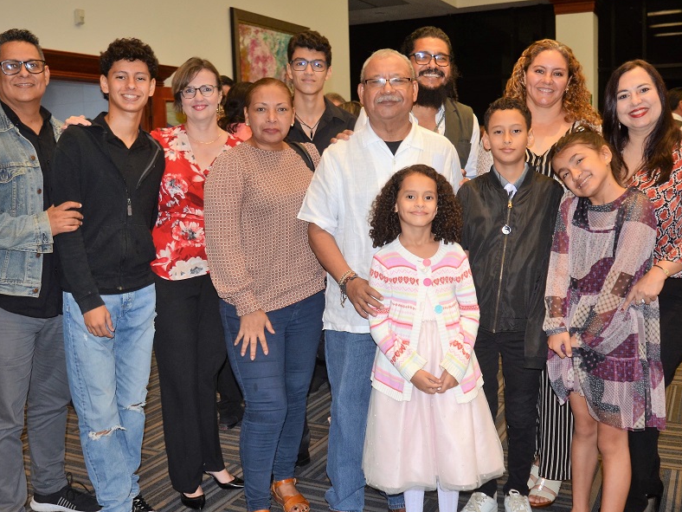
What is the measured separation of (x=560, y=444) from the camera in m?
2.90

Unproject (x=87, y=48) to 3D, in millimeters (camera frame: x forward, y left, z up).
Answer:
(5805, 1965, 1604)

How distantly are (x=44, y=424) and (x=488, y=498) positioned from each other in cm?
173

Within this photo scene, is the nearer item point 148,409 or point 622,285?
point 622,285

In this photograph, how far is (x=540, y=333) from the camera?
2578mm

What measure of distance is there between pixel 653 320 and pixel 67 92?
19.0ft

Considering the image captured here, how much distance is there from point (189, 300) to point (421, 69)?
134 cm

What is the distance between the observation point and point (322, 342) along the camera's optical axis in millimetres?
3621

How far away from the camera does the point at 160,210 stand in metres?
2.73

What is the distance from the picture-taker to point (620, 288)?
7.67 feet

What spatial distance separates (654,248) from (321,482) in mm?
1709

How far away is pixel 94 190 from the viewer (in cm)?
248

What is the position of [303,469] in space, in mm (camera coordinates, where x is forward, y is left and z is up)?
(3399, 173, -980)

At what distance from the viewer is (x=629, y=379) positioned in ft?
7.67

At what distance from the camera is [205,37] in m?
7.01

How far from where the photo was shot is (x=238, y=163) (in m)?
2.51

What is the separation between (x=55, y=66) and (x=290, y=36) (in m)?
3.14

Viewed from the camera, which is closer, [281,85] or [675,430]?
[281,85]

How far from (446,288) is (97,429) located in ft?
4.20

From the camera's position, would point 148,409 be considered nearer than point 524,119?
No

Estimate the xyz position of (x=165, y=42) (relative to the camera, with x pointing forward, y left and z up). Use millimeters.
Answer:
(6537, 1528, 1854)
